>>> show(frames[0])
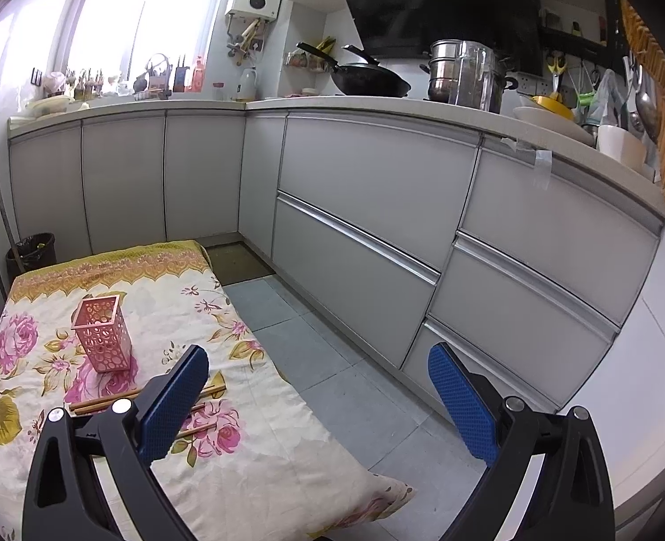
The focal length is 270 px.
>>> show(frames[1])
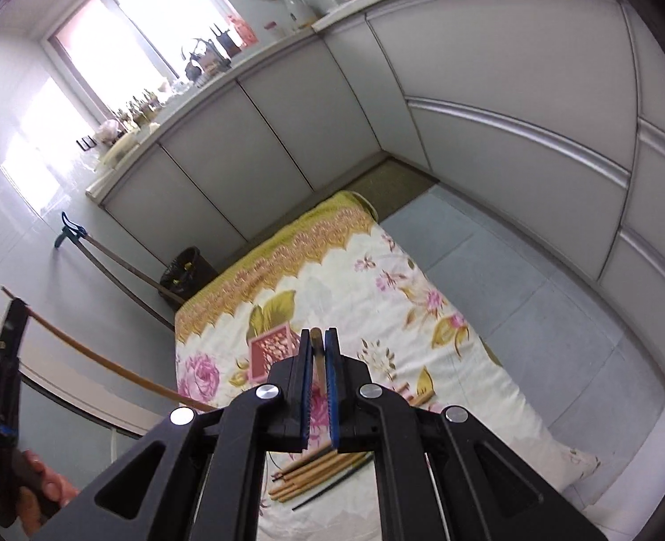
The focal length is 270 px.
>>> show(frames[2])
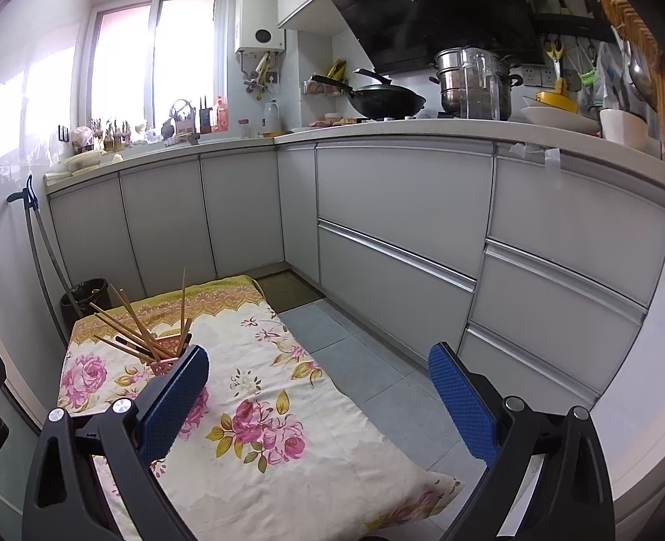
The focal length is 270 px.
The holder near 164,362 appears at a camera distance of 36.6 cm.
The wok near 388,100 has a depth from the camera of 90.3 cm.
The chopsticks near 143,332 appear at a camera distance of 38.2 cm.
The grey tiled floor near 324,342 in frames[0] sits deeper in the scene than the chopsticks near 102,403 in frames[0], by 67.9 cm.
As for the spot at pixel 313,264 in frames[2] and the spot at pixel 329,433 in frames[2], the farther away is the spot at pixel 313,264 in frames[2].
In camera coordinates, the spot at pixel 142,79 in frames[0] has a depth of 106.9 cm.
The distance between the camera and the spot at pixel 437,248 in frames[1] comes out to 86.4 cm.
